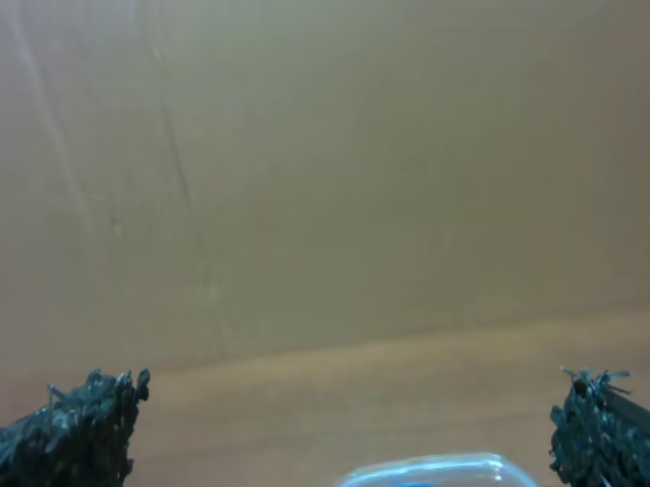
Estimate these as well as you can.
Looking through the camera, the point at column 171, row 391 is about 590 mm away.
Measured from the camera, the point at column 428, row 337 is 604 mm away.
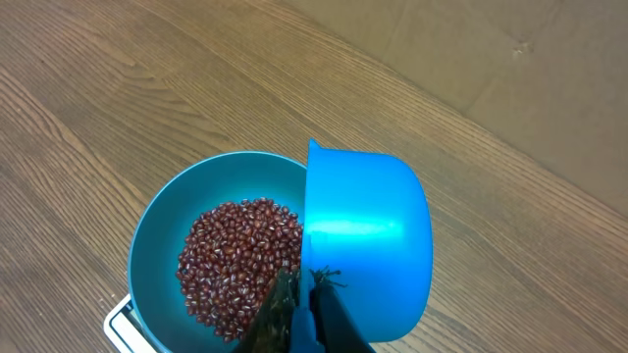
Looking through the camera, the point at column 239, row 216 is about 301 mm away.
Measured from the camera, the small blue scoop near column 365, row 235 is 103 mm away.
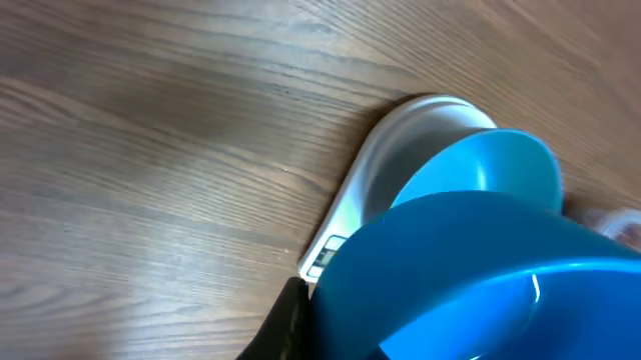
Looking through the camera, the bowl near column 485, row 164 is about 289 mm away.
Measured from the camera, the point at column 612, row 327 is 85 mm away.
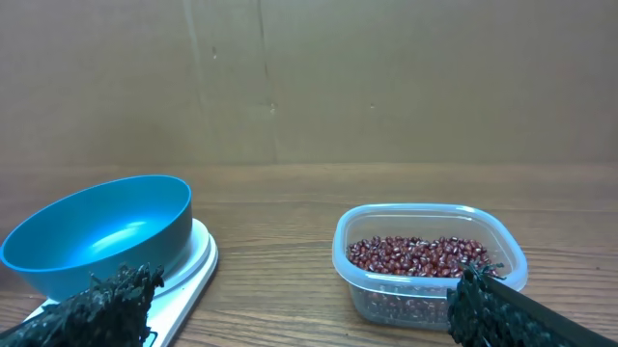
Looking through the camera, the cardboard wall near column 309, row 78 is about 576 mm away.
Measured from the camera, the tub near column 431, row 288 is 237 mm away.
